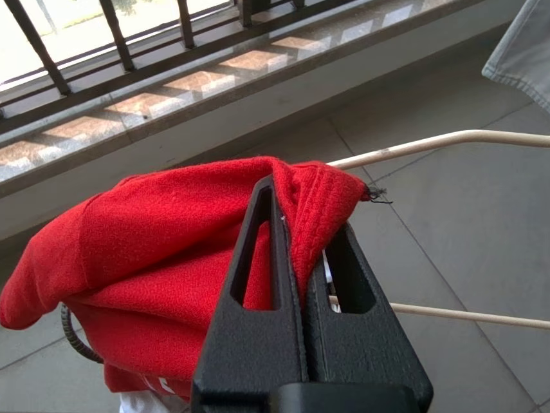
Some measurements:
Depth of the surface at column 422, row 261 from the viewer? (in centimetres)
It's about 103.5 centimetres away.

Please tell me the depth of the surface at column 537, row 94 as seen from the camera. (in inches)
It's 28.2 inches away.

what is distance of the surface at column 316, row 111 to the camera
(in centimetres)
Close to 115.9 centimetres.

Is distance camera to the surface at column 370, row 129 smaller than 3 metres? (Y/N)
Y.

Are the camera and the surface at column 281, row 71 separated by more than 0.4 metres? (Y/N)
Y.

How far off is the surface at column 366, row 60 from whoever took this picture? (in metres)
Depth: 1.071 metres.

